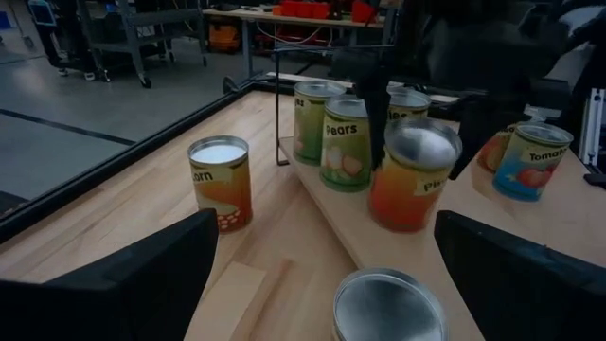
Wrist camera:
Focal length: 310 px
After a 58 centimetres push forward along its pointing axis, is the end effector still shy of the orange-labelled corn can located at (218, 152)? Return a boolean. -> False
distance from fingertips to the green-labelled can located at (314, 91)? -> Approximately 30 centimetres.
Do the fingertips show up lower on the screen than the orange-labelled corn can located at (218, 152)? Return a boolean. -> True.
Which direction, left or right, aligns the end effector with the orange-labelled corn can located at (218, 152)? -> Pretty sure it's left.
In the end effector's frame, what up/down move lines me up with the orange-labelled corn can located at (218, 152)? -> Shift 4 centimetres down.
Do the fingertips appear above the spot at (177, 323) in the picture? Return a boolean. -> True.
